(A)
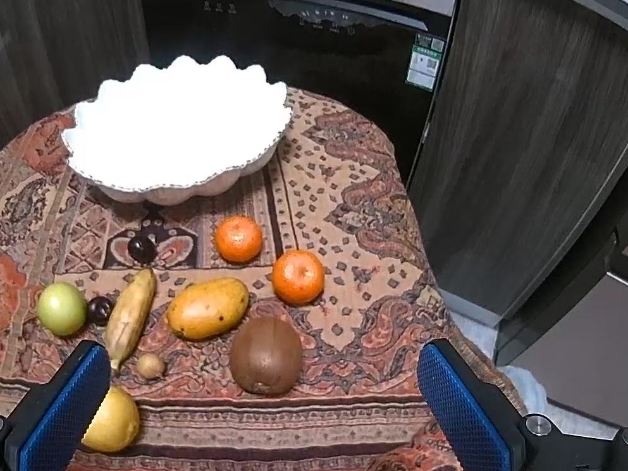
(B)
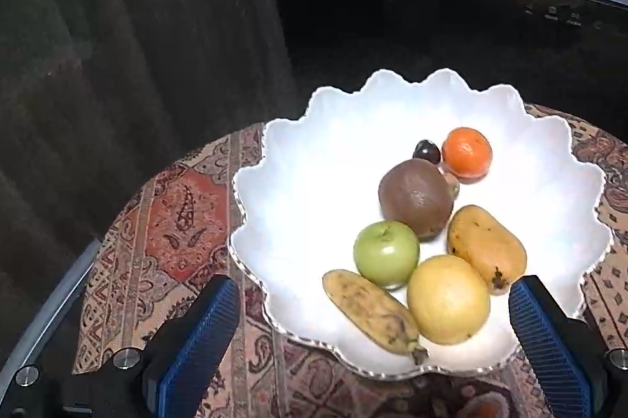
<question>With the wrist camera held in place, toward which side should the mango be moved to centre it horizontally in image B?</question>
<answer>left</answer>
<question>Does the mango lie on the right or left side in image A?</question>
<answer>left</answer>
